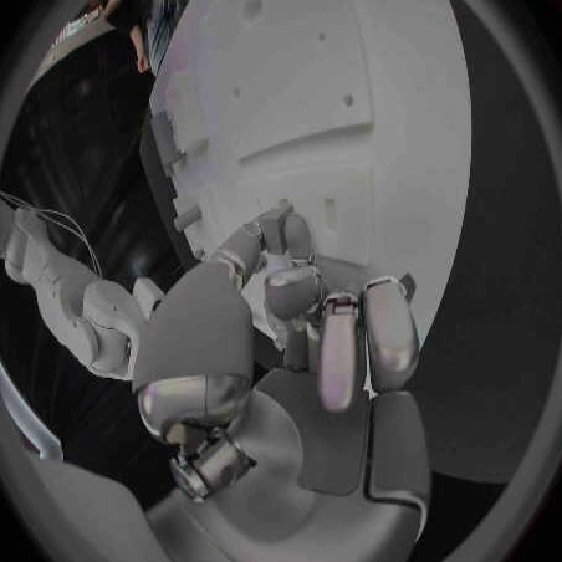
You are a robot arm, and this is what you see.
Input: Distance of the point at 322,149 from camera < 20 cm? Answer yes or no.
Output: Yes.
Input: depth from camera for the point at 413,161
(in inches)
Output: 2.4 in.
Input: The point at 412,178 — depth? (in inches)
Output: 2.6 in.
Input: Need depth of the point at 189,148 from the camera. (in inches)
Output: 5.8 in.
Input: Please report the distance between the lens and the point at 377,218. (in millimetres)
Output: 88 mm.
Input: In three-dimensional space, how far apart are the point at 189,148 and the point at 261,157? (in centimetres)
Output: 9.6 cm.
